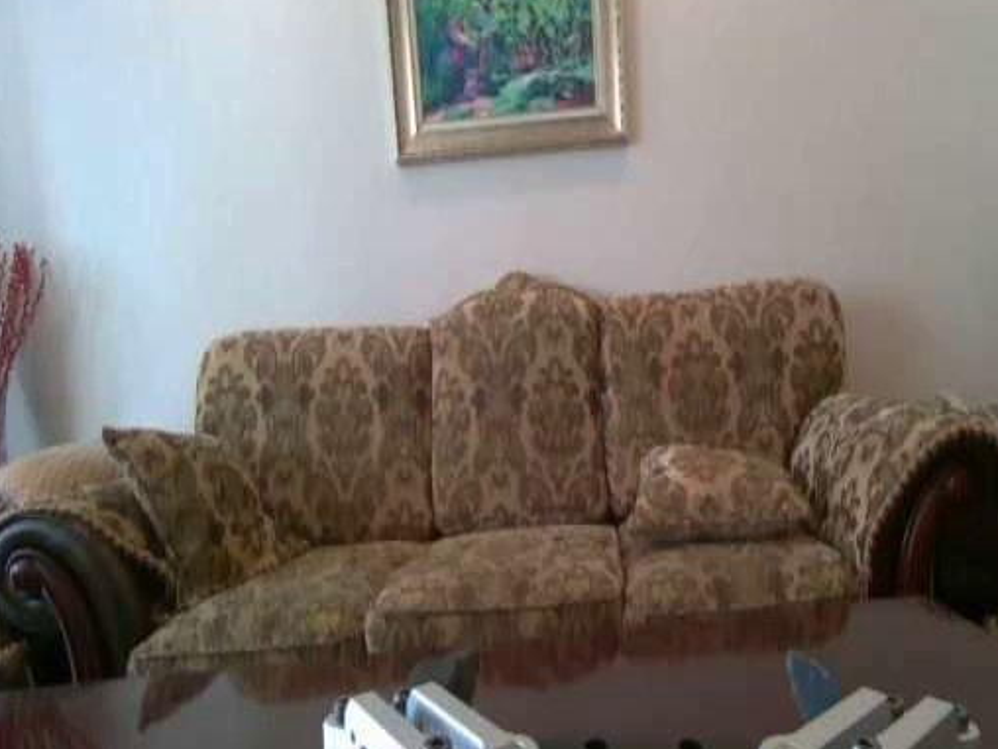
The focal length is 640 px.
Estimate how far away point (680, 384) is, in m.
1.92
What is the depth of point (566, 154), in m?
2.20
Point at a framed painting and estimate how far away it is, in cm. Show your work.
Position in the image: (509, 59)
Edges: (394, 69), (627, 56)
Size in the image = sqrt((627 - 394)^2 + (69 - 56)^2) = 233 px
Actual size: about 78.9 cm
Depth = focal length * actual size / size in the image = 640 * 78.9 / 233 = 216.7 cm
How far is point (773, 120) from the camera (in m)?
2.17
